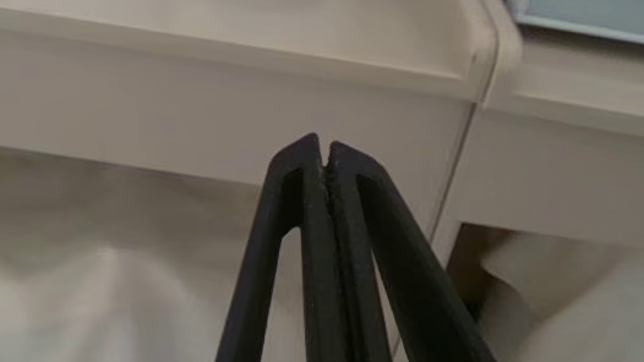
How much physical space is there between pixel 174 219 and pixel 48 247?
0.123m

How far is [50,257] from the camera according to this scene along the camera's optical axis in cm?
73.4

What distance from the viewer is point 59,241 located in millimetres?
739

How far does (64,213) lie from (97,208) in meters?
0.032

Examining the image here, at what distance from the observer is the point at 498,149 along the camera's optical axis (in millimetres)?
537

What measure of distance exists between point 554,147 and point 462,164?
59 mm

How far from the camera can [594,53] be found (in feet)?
1.925

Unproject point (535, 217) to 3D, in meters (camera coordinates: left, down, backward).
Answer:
(-0.147, 0.025, -0.568)

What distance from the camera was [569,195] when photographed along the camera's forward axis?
556 mm

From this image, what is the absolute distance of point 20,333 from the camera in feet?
2.429

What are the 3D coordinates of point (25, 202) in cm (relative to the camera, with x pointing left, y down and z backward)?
(29.2, 2.0, -76.3)

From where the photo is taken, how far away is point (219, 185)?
0.814 meters

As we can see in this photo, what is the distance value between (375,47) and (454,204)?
12.6 cm

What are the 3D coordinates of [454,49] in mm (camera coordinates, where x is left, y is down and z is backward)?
(-85, -86, -529)

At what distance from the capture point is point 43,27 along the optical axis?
485mm

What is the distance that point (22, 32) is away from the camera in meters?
0.488

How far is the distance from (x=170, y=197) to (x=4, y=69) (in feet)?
1.003
